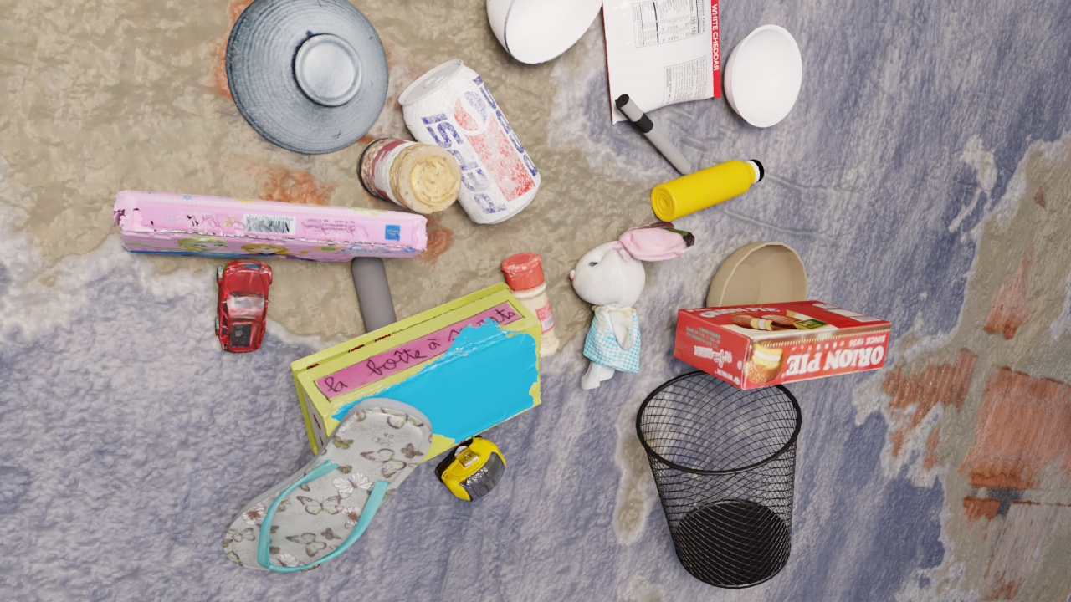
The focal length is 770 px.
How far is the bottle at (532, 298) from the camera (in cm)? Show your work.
Edge pixels: (519, 253), (541, 356)
True size ≈ 11.0 cm
Apparent size = √((541 - 519)² + (356 - 253)²) = 105 px
Depth = focal length · true size / apparent size = 770 · 11.0 / 105 = 80.7 cm
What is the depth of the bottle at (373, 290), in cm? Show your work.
Edge pixels: (364, 257), (381, 327)
True size ≈ 6.6 cm
Apparent size = √((381 - 364)² + (327 - 257)²) = 72 px
Depth = focal length · true size / apparent size = 770 · 6.6 / 72 = 70.6 cm
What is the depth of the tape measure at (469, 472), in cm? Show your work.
Edge pixels: (450, 491), (496, 445)
True size ≈ 6.7 cm
Apparent size = √((496 - 450)² + (491 - 445)²) = 65 px
Depth = focal length · true size / apparent size = 770 · 6.7 / 65 = 79.4 cm
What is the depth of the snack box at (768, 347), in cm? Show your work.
Edge pixels: (673, 351), (889, 337)
True size ≈ 24.7 cm
Apparent size = √((889 - 673)² + (351 - 337)²) = 216 px
Depth = focal length · true size / apparent size = 770 · 24.7 / 216 = 88.1 cm
